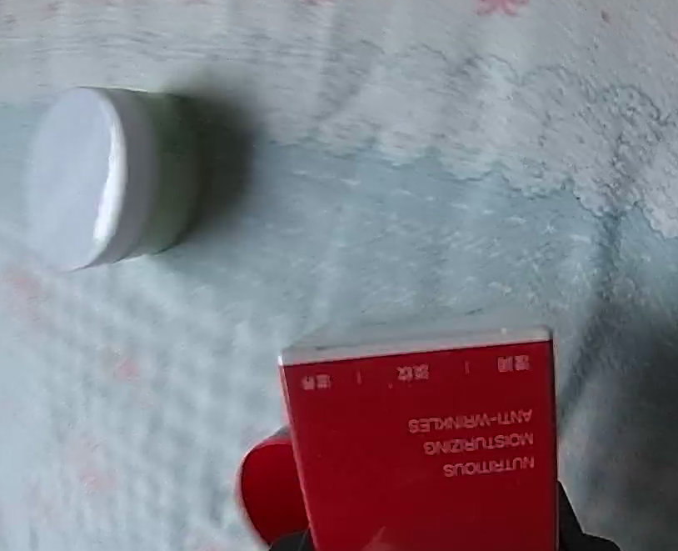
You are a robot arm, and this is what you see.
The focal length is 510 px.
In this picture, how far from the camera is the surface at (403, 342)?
Around 2.8 in.
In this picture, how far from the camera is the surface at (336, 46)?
Around 6.5 in.
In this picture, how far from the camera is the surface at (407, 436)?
Around 2.8 in.
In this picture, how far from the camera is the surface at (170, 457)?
Around 9.2 in.
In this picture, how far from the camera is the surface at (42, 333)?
Around 10.6 in.
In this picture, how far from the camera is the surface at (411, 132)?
Around 6.2 in.
